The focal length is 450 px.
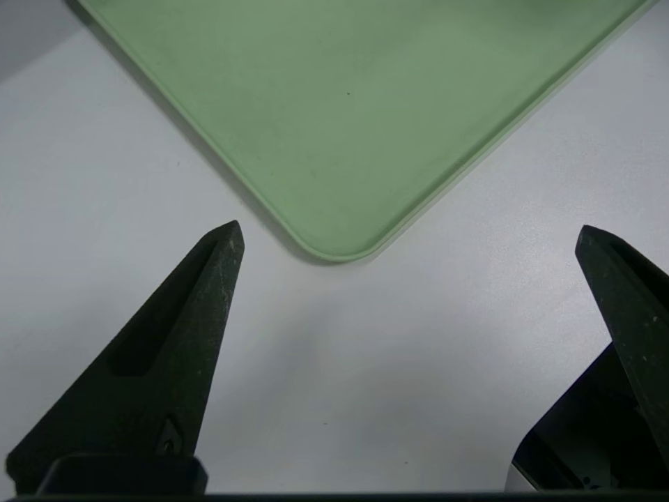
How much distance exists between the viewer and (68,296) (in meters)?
0.270

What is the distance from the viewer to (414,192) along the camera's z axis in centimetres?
27.8

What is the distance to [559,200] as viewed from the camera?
11.01 inches

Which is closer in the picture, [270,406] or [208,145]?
[270,406]

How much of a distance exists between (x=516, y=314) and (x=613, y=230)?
0.286ft

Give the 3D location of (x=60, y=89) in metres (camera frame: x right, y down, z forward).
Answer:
(-0.167, -0.099, 0.291)

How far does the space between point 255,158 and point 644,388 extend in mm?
239

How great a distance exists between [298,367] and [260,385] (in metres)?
0.024

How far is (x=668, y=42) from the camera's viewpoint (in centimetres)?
29.9

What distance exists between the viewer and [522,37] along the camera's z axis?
29.7cm

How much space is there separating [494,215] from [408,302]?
0.258ft

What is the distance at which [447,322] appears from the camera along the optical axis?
0.877 feet

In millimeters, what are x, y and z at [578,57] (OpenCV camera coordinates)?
(168, -133, 294)

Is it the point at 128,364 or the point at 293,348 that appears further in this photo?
the point at 293,348

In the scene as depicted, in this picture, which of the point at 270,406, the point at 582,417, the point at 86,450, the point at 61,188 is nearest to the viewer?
the point at 86,450

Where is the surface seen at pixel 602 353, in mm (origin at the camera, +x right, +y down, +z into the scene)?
(171, 65, 270)

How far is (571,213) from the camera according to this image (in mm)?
278

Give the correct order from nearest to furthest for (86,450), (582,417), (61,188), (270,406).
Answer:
1. (86,450)
2. (270,406)
3. (61,188)
4. (582,417)

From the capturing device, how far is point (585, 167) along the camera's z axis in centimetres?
28.3

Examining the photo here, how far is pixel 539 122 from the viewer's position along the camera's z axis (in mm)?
288

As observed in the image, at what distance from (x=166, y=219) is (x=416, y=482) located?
0.695 ft

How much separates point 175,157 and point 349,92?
0.115m
